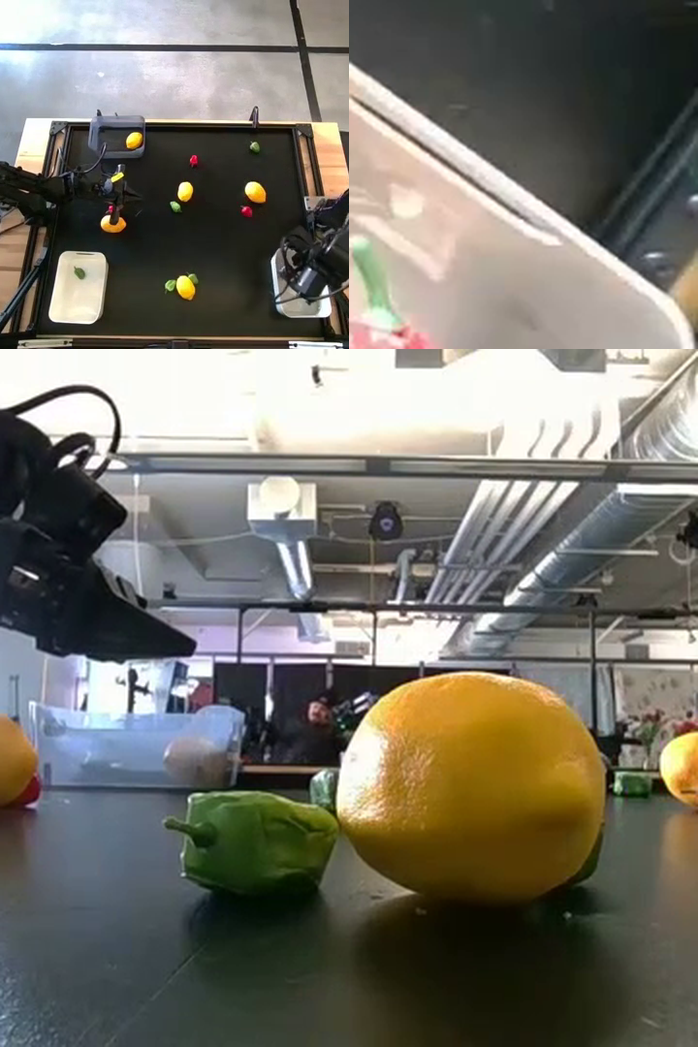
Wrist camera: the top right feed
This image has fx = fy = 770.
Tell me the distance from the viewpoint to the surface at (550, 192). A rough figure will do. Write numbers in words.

twenty-four centimetres

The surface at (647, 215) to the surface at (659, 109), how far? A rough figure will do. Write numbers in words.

three centimetres

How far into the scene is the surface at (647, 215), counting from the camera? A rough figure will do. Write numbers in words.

twenty-four centimetres

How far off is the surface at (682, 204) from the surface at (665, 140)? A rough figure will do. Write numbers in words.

three centimetres

